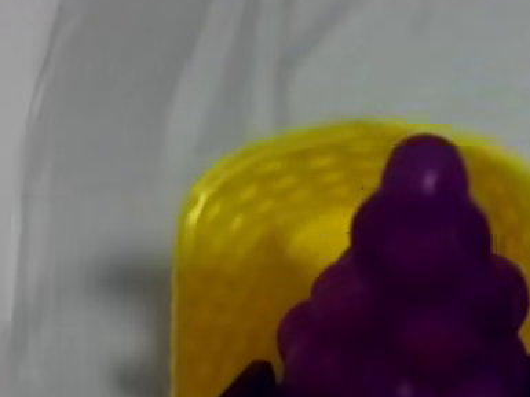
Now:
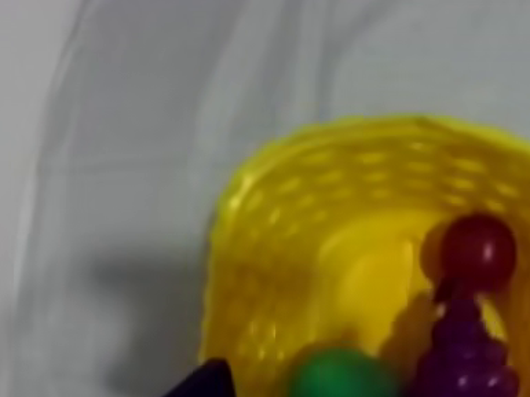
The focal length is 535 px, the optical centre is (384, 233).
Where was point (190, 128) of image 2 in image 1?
[159, 144]
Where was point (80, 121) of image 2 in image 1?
[57, 146]
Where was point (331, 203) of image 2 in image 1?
[293, 205]
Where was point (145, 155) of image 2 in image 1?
[119, 174]
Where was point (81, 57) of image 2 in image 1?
[53, 84]
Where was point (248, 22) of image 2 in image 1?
[206, 35]
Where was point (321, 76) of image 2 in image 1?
[279, 81]
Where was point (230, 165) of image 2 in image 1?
[199, 176]
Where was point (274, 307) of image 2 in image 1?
[247, 308]
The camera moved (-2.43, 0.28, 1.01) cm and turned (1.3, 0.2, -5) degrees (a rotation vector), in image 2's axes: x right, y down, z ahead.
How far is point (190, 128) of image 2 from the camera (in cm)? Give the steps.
In image 1: (159, 144)
Lens distortion: too large to triangulate
Depth by eye ≈ 36.9 cm
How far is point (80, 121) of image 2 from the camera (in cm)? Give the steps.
In image 1: (57, 146)
Lens distortion: too large to triangulate
Depth by eye ≈ 37.8 cm
